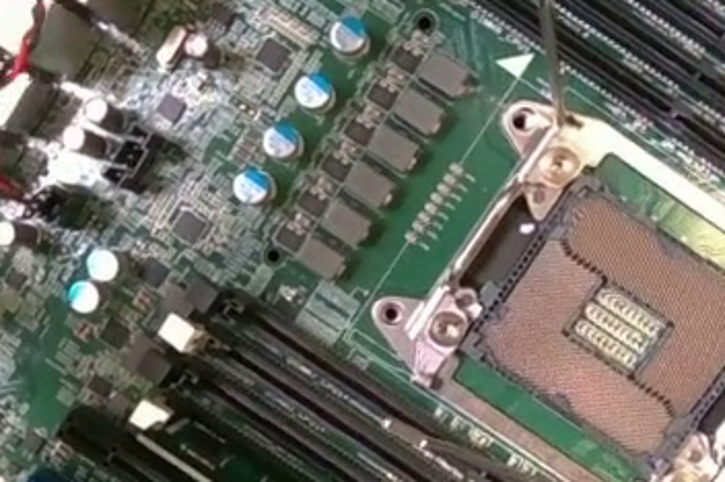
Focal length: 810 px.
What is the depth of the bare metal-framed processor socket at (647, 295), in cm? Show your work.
Real size ≈ 7.6 cm
Endpoints: (538, 460), (714, 196)
Apparent size = √((714 − 538)² + (460 − 196)²) = 317 px
Distance = focal length × real size ÷ apparent size = 810 × 7.6 ÷ 317 = 19.4 cm
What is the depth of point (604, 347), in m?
0.198
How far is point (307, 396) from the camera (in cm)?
20.0
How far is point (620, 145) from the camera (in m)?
0.191
